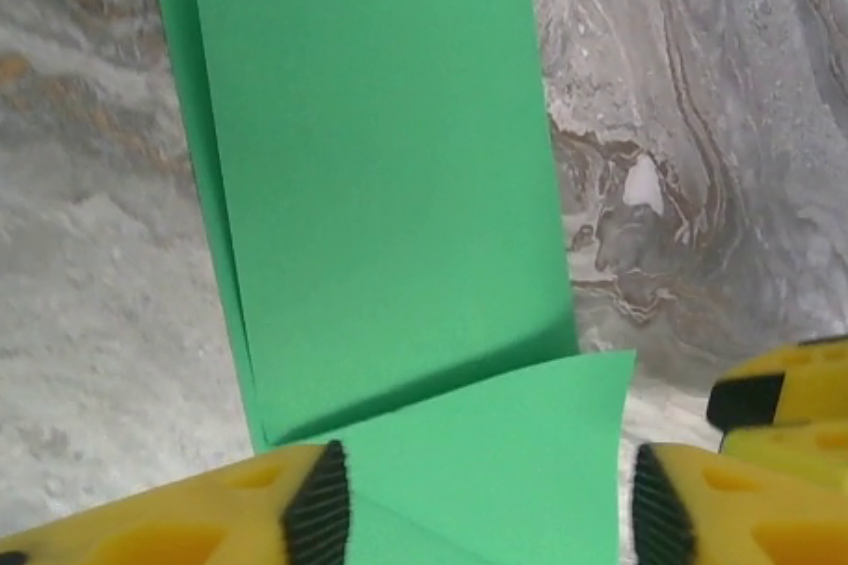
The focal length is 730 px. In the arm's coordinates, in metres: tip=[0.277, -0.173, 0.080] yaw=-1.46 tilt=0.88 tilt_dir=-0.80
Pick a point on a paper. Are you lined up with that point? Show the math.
Paper: pixel (378, 171)
Spot straight below the gripper: (249, 399)
Offset right in the image ≈ 0.029 m
Offset up in the image ≈ 0.047 m
Image right, in the arm's axes = (cos(yaw), sin(yaw)) = (cos(-1.46), sin(-1.46)) = (0.111, -0.994)
Image up, in the arm's axes = (-sin(yaw), cos(yaw)) = (0.994, 0.111)
Move = offset right × image right + offset up × image up = 0.029 × (0.111, -0.994) + 0.047 × (0.994, 0.111) = (0.050, -0.024) m
Target = tip + move = (0.277, -0.173) + (0.050, -0.024) = (0.327, -0.197) m
Distance to move = √(0.050² + (-0.024)²) = 0.055 m
Lined up (within 0.02 m)? 0.055 ≥ 0.02, so no
